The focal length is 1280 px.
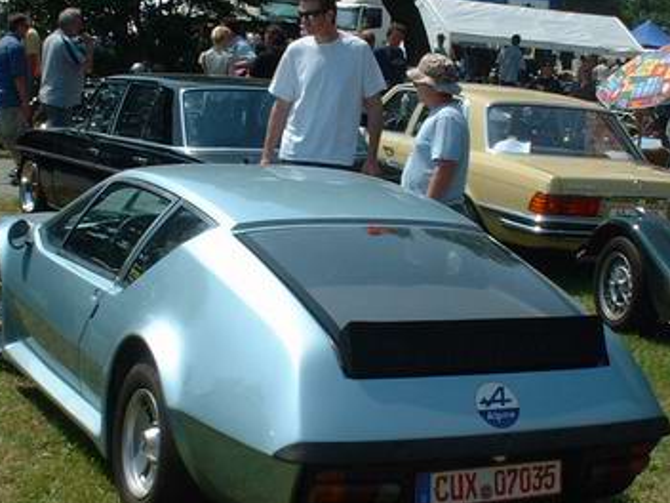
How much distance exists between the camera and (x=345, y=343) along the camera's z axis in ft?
13.2

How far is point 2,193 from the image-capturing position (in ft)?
42.3

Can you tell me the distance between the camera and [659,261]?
790cm

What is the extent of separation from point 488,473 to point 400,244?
1.02 metres

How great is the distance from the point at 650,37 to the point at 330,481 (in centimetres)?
4013

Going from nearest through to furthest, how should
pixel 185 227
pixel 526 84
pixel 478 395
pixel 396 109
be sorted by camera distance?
pixel 478 395
pixel 185 227
pixel 396 109
pixel 526 84

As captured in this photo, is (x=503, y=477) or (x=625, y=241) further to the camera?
(x=625, y=241)

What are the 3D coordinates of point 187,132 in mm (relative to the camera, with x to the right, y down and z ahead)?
(-1044, -839, 9130)

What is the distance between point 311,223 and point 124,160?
4.90 metres

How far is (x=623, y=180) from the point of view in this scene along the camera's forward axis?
9.58 m

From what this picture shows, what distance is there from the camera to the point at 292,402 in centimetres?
391

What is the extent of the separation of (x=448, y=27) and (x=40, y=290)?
29.3 m

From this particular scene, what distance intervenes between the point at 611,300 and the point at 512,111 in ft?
8.20

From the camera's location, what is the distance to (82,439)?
5571 mm

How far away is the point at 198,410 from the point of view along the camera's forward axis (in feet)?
13.6

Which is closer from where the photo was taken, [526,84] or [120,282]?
[120,282]

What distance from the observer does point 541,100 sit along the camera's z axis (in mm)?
10713

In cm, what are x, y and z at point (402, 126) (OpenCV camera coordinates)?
(60, -111, 1150)

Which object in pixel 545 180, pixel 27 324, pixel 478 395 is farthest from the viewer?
pixel 545 180

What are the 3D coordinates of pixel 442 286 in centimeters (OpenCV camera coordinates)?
(38, 12, 453)

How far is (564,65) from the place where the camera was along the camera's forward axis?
40577mm

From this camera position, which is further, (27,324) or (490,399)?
(27,324)

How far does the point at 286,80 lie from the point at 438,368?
3580 millimetres
